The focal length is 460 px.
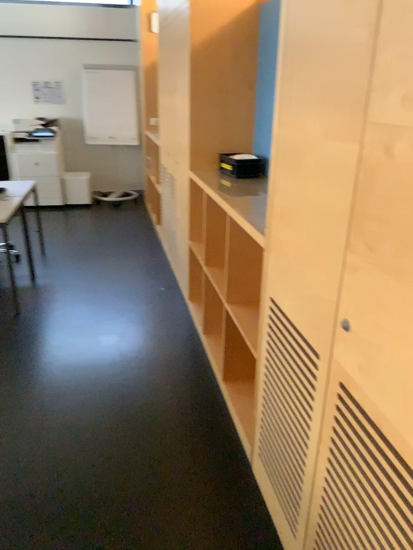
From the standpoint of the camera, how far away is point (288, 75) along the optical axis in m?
1.38

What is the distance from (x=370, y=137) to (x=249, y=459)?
62.5 inches

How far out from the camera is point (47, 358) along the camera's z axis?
9.34 feet

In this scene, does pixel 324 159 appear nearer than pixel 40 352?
Yes

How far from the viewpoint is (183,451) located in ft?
7.02

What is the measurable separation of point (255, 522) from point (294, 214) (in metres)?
1.22

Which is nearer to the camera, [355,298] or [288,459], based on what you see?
[355,298]

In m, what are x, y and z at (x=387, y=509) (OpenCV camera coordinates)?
(0.40, 0.53, 1.01)

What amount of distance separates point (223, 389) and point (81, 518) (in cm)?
98

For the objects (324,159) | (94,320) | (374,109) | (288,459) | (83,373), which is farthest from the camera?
(94,320)

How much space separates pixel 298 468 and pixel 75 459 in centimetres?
108

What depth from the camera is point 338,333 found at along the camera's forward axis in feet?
3.86

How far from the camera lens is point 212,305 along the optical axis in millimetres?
2900

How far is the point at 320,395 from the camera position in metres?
1.29

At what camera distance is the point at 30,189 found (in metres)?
4.10

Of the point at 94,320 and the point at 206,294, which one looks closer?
the point at 206,294

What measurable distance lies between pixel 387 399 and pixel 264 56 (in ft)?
8.01

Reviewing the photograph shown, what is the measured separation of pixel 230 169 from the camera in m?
2.83

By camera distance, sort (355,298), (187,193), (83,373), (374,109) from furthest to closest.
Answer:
(187,193)
(83,373)
(355,298)
(374,109)

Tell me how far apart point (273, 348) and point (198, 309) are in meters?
1.68

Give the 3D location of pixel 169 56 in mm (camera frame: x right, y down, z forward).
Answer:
(-297, -1775, 3805)

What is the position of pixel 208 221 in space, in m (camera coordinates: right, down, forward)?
(0.02, -0.31, 2.92)

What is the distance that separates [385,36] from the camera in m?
0.92
